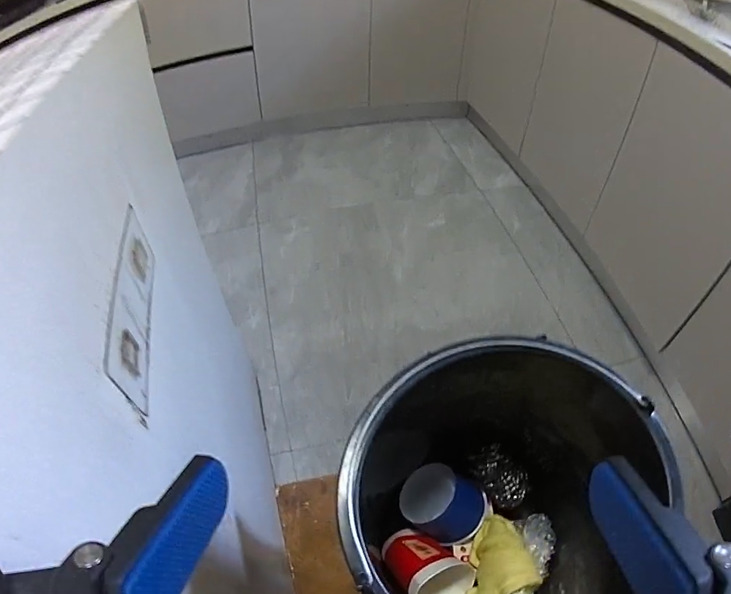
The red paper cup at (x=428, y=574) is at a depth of 33.2 cm.
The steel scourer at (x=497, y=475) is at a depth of 41.3 cm.
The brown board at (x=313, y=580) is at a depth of 40.9 cm.
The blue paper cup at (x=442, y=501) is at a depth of 40.3 cm.
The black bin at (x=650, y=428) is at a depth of 27.0 cm.
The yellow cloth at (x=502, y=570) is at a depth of 33.0 cm.
